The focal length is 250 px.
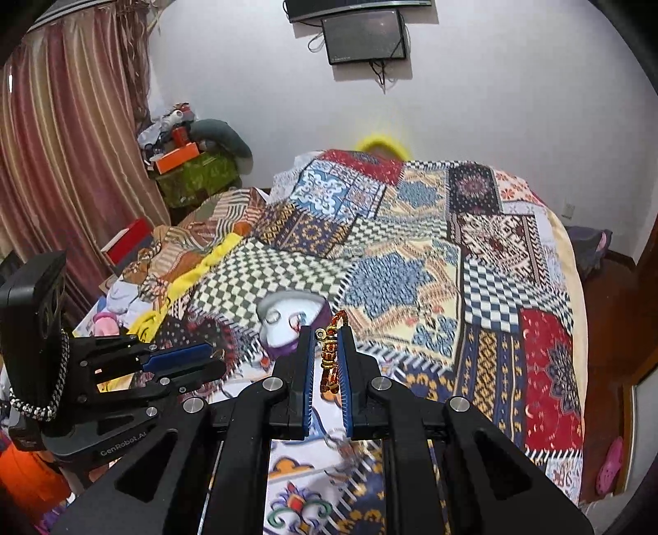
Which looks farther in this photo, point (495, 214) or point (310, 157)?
point (310, 157)

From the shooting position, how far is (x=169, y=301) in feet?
1.690

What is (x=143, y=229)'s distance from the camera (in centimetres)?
105.2

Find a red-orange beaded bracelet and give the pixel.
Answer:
(331, 358)

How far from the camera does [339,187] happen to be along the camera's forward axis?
60.7cm

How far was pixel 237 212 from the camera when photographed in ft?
3.394

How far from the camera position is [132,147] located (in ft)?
4.215

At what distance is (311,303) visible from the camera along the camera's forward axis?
1.110ft

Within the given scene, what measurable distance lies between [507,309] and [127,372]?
42.5 centimetres

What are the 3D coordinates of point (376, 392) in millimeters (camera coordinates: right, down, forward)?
(18, 39, 74)

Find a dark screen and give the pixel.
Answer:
(364, 37)

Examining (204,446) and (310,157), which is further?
(310,157)

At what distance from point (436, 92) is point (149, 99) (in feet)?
6.916

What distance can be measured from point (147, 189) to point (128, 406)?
6.219 feet

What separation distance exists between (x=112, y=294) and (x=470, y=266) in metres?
1.079

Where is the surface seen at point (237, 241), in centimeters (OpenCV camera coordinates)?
(-21.9, -8.0, 64.4)

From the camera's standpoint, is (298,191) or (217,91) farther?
(217,91)

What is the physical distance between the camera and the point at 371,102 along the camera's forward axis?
1.106 meters

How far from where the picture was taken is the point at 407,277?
1.160 ft
